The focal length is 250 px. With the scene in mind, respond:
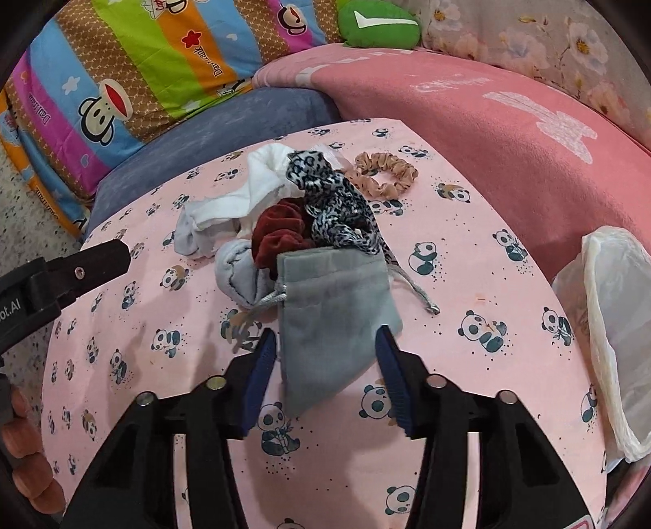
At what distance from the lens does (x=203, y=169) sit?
1.122 feet

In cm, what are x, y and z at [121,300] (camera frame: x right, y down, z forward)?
(-23.3, 3.0, 21.4)

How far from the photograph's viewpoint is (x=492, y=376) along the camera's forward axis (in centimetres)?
12.3

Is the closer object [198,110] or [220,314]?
[220,314]

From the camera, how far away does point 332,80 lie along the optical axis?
46.4 cm

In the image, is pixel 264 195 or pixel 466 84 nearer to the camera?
pixel 264 195

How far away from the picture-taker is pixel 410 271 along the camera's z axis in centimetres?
17.7

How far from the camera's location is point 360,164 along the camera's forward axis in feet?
0.817

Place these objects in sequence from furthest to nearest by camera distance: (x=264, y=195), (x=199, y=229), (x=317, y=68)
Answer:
(x=317, y=68) > (x=199, y=229) > (x=264, y=195)

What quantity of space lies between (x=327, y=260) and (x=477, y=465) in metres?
0.148

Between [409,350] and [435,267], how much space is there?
67 millimetres

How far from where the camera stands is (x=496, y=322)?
0.464 feet

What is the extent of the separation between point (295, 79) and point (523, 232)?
68.2cm

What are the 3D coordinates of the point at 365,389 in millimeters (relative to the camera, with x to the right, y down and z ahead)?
(22, 68, 137)

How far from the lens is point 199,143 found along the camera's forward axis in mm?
465

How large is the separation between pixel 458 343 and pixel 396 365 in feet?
0.257

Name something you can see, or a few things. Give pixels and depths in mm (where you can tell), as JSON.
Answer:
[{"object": "tan scrunchie", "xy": [386, 173], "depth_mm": 246}, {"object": "dark red scrunchie", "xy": [280, 232], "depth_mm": 131}, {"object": "white plastic bag", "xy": [610, 318]}, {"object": "leopard-print scrunchie", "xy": [333, 208], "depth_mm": 130}, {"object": "pink blanket", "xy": [488, 134], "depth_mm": 258}, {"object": "grey drawstring pouch", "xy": [333, 309], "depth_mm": 121}]

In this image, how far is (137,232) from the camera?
0.286 meters
